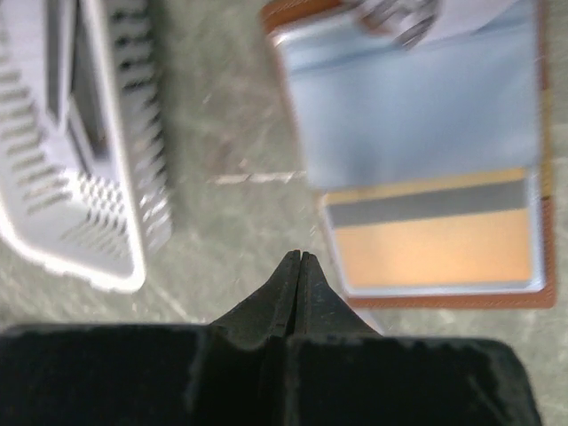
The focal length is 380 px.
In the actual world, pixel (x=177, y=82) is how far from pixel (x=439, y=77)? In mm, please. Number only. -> 128
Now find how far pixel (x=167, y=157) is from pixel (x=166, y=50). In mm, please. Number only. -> 58
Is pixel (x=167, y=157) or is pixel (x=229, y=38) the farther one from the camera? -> pixel (x=167, y=157)
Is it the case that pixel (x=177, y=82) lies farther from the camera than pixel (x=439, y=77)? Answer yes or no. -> Yes.
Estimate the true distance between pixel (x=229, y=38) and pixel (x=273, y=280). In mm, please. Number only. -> 122
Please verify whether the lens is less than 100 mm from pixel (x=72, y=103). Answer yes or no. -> No.
